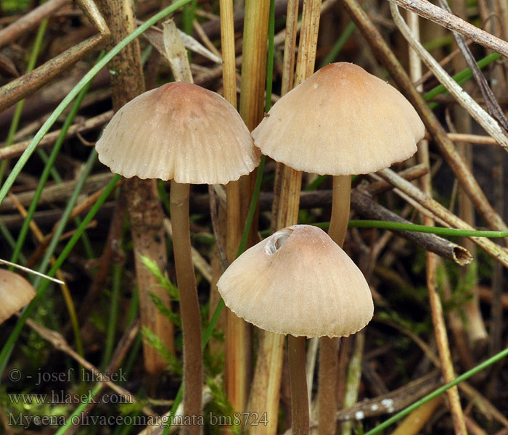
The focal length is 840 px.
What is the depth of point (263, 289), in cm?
9.0
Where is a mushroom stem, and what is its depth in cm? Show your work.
Pixel: (187, 301)
Edge pixels: (176, 182), (196, 432)
Size in the image = √((196 - 176)² + (432 - 182)²) = 251 px
Physical size ≈ 3.2 cm
Distance = focal length · physical size / size in the image = 840 · 3.2 / 251 = 10.7 cm
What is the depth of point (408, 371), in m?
0.155
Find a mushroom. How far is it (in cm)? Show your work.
Pixel: (339, 149)
Edge pixels: (321, 431), (345, 62)
Size in the image = √((345 - 321)² + (431 - 62)²) = 370 px
Physical size ≈ 4.1 cm
Distance = focal length · physical size / size in the image = 840 · 4.1 / 370 = 9.3 cm
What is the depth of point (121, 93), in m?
0.118
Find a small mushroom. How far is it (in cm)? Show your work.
Pixel: (180, 157)
Edge pixels: (174, 82), (197, 412)
Size in the image = √((197 - 174)² + (412 - 82)²) = 331 px
Physical size ≈ 3.8 cm
Distance = focal length · physical size / size in the image = 840 · 3.8 / 331 = 9.6 cm
